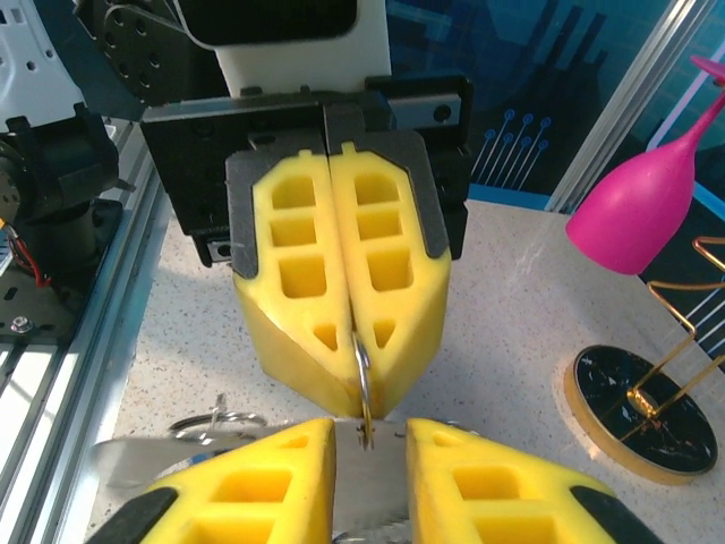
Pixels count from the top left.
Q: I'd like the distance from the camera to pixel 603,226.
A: 39.3 centimeters
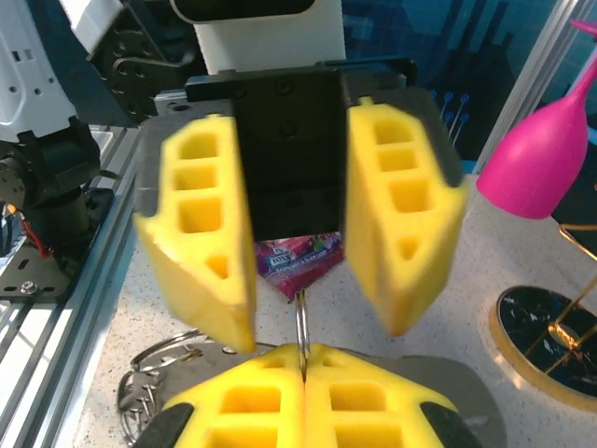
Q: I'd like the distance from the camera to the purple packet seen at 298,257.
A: 44.4 centimeters
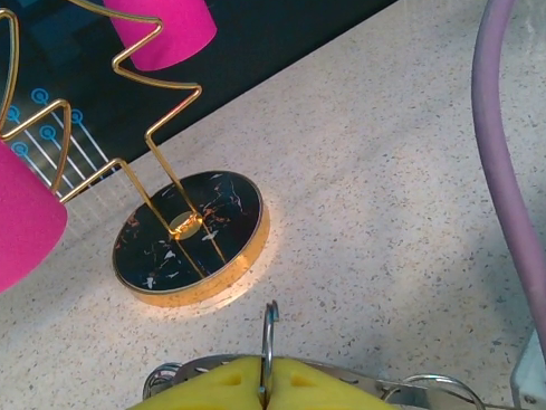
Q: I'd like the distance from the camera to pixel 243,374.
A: 8.0 centimeters
